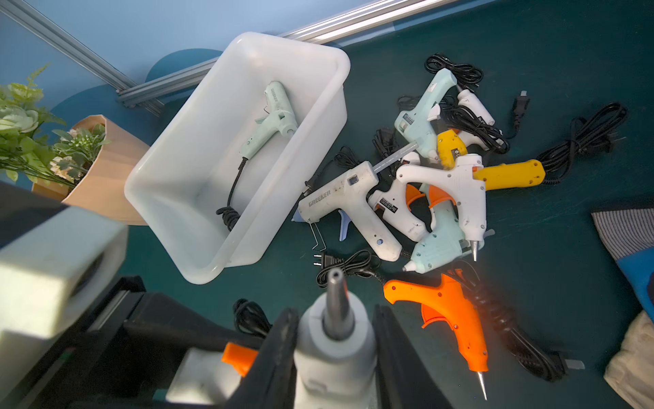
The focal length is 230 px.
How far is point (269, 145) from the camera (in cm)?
52.3
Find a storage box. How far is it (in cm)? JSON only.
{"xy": [180, 181], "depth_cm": 50.3}
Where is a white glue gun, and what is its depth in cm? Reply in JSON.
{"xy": [466, 189], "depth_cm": 30.1}
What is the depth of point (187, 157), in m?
0.496
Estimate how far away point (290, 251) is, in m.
0.415
